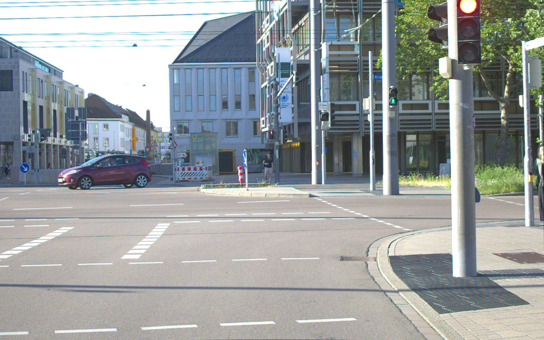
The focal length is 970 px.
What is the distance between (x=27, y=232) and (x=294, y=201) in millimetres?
9847

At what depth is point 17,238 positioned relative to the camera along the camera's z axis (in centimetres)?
1736

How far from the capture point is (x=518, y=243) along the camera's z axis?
50.0ft

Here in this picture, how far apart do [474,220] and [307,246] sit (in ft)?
22.6

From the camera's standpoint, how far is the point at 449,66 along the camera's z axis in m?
66.2

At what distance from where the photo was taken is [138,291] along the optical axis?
1054cm

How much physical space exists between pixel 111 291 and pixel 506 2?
4943 cm

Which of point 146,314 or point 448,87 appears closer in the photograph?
point 146,314

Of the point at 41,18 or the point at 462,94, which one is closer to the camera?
the point at 41,18

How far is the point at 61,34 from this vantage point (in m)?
33.6

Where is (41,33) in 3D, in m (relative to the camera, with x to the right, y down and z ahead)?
(-7.91, -4.57, 33.62)

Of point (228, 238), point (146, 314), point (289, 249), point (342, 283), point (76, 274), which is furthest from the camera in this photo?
point (228, 238)

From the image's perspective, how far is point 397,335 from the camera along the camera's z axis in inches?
323

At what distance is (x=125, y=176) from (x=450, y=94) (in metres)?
38.3

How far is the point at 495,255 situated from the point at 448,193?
16165 millimetres

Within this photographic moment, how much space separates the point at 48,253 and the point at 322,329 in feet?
23.5

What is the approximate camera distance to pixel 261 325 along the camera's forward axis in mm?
8489

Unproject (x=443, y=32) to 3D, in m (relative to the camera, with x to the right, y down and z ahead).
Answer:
(10.76, -8.27, 60.23)

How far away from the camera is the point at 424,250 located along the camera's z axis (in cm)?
1471

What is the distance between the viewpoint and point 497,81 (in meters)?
73.4

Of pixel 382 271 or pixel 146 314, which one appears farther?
pixel 382 271

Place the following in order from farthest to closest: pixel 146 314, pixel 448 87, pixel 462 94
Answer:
pixel 462 94 > pixel 448 87 > pixel 146 314

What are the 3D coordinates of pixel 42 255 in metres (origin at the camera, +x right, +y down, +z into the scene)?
(-3.30, 1.28, 14.10)
